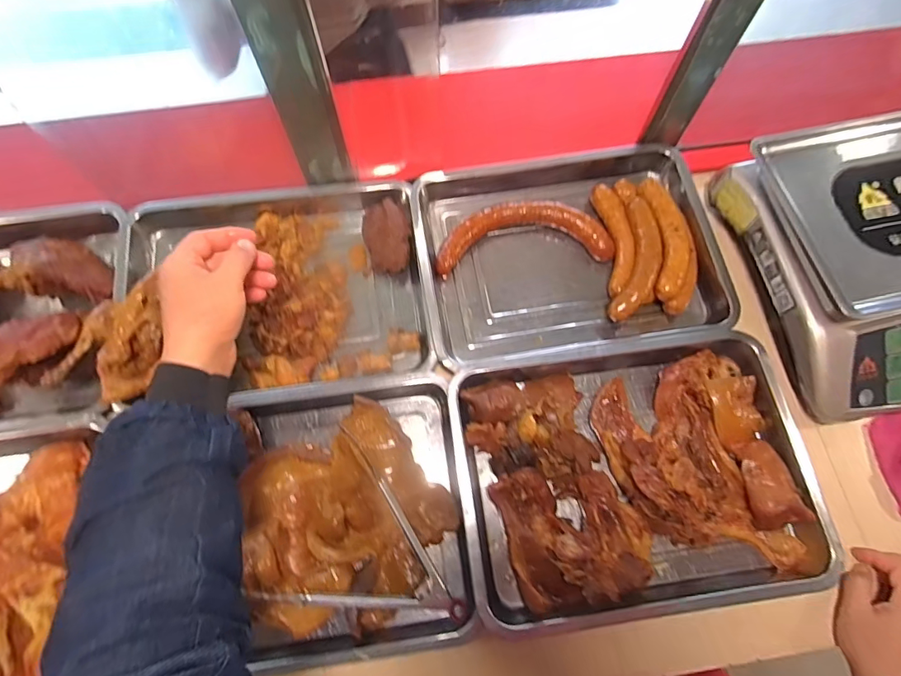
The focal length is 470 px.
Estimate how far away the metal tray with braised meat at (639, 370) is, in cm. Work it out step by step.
Opposite edges: (462, 509), (810, 456)
Physical size ≈ 39.2 cm
Size in pixels = √((810 − 462)² + (509 − 456)²) = 352 px
Depth = focal length × physical size / size in pixels = 470 × 39.2 / 352 = 52.3 cm
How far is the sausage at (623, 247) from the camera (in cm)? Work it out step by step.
Opposite edges: (600, 183), (621, 292)
Physical size ≈ 14.9 cm
Size in pixels = √((621 − 600)² + (292 − 183)²) = 111 px
Depth = focal length × physical size / size in pixels = 470 × 14.9 / 111 = 63.1 cm
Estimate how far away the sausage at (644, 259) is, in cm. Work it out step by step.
Opposite edges: (629, 182), (620, 322)
Physical size ≈ 18.2 cm
Size in pixels = √((629 − 620)² + (322 − 182)²) = 140 px
Depth = focal length × physical size / size in pixels = 470 × 18.2 / 140 = 61.1 cm
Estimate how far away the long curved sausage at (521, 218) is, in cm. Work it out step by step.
Opposite edges: (435, 259), (614, 242)
Physical size ≈ 24.3 cm
Size in pixels = √((614 − 435)² + (259 − 242)²) = 180 px
Depth = focal length × physical size / size in pixels = 470 × 24.3 / 180 = 63.5 cm
